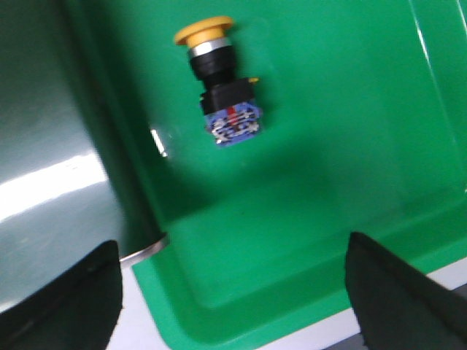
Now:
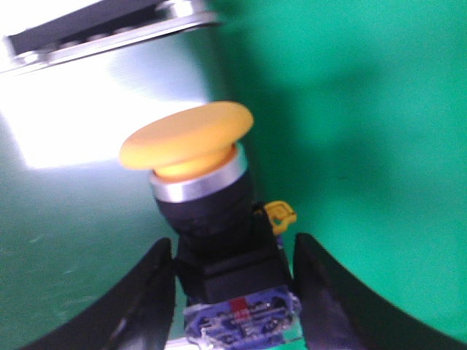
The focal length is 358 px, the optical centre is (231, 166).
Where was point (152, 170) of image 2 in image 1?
moved
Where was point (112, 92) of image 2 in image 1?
out of view
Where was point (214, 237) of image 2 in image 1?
moved
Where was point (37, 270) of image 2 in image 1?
out of view
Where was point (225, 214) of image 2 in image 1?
moved
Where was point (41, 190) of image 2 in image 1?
out of view
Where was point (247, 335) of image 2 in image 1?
moved
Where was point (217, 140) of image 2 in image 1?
moved
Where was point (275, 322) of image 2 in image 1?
on the gripper
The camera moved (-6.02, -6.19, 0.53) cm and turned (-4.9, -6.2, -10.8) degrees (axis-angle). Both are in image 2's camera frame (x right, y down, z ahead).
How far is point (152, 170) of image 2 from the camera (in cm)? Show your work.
Match in image 1: it moved, so can't triangulate
Depth by eye ≈ 10.0 cm
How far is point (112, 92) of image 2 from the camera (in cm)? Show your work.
Match in image 1: out of view, so can't triangulate
Depth by eye ≈ 17.1 cm
